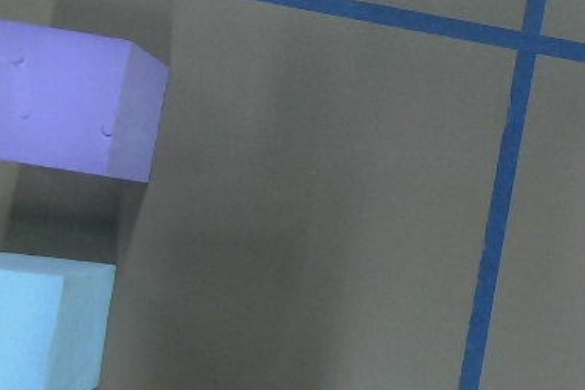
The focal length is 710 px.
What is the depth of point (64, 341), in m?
0.31
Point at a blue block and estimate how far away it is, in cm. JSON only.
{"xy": [11, 324], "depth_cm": 29.1}
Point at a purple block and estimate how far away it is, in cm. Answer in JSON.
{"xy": [68, 99], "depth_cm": 30.9}
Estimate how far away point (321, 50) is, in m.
0.37
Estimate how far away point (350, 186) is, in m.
0.37
